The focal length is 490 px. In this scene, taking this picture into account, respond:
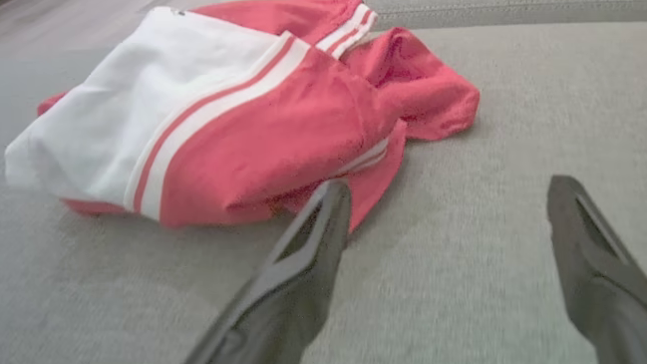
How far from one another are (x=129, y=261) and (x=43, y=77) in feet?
0.993

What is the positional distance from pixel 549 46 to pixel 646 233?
198 millimetres

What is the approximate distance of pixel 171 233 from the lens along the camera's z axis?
264 millimetres

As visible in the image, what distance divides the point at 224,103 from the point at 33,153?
0.308 feet

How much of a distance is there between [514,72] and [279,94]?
171mm

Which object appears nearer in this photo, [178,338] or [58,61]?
[178,338]

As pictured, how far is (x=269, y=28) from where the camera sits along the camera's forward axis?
27.6cm

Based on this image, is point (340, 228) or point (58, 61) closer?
point (340, 228)

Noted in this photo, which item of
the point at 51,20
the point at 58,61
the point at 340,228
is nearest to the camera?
the point at 340,228

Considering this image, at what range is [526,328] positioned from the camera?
0.578ft

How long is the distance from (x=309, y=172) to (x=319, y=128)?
0.069ft

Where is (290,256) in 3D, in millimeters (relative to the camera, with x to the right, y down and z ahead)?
(-5, 13, 90)

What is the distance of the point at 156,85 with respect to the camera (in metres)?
0.235

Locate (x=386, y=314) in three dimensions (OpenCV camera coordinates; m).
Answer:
(0.025, 0.053, 0.198)

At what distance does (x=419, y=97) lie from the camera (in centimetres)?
26.6

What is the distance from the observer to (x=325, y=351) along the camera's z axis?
19.5cm

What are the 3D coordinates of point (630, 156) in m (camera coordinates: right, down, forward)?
(0.155, -0.012, 0.224)

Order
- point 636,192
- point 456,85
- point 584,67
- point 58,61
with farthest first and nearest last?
point 58,61 → point 584,67 → point 456,85 → point 636,192

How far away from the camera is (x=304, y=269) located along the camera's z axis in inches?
3.36

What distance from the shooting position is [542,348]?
6.69 inches

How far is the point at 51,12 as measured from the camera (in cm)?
204.6

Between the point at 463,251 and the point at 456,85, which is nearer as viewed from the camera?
the point at 463,251
